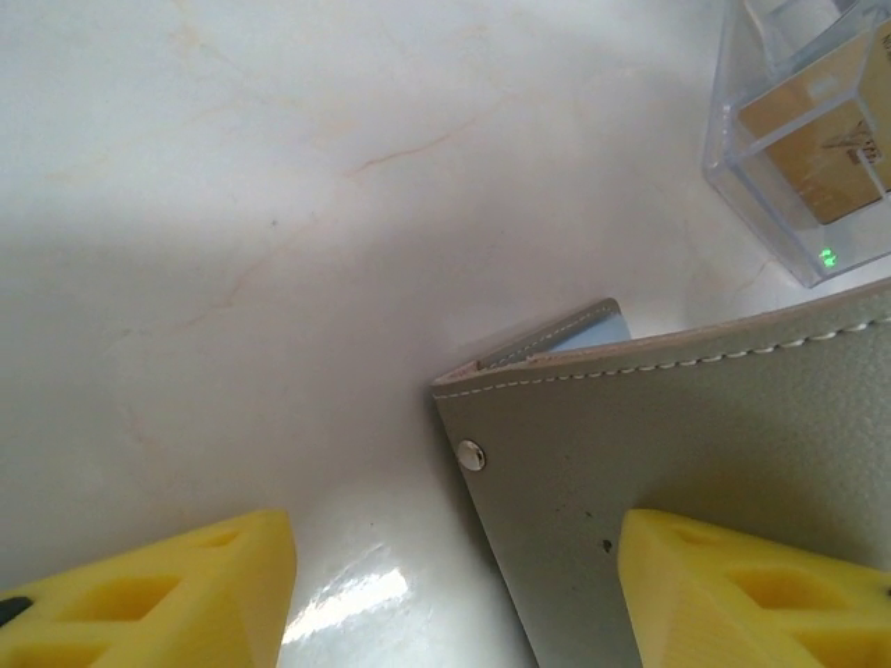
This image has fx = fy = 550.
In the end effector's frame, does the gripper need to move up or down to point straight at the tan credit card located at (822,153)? It's up in the gripper's frame.
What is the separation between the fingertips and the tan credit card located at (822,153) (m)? My estimate: 0.222 meters.
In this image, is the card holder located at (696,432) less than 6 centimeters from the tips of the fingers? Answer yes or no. Yes
